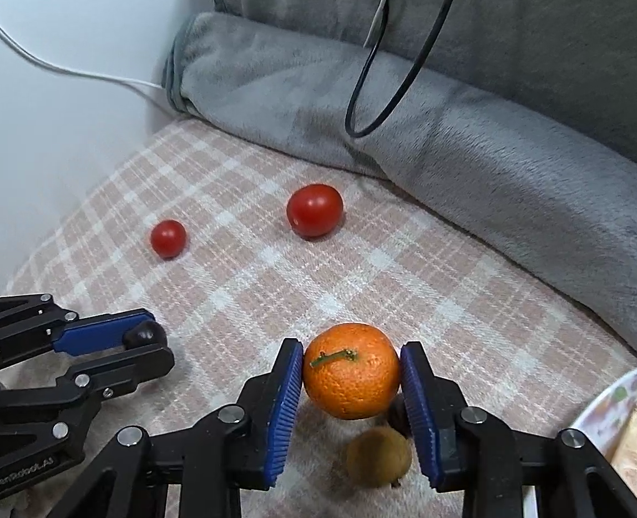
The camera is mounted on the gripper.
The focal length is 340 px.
If I'm looking through this camera, how far away is the pebbly-skinned tangerine @ (351, 371)?
(A) 19.1 cm (B) 33.6 cm (C) 6.2 cm (D) 10.9 cm
(D)
Relative to pixel (441, 14), how far back does pixel (163, 359) sit?
(A) 3.9 cm (B) 1.9 cm
(A)
The fuzzy brown fruit @ (379, 457) vs pixel (463, 387): is the first one nearer the camera?
(A) Yes (B) No
(A)
Roughly how much farther back than pixel (530, 468) is pixel (117, 266)?
(A) 2.6 cm (B) 8.8 cm (C) 16.3 cm (D) 4.7 cm
(C)
